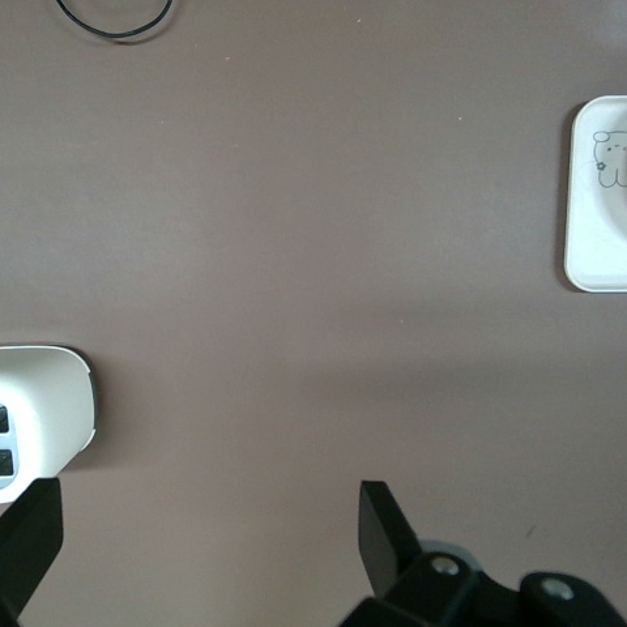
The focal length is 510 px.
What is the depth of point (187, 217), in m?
0.600
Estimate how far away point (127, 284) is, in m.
0.609
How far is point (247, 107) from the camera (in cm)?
58.6
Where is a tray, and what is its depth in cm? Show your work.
Position in the image: (591, 196)
Edge pixels: (610, 97), (610, 291)
Span in the image = 291 - 97 = 194 px
Actual span: about 22.3 cm
Depth = focal length * actual span / span in the image = 510 * 22.3 / 194 = 58.6 cm
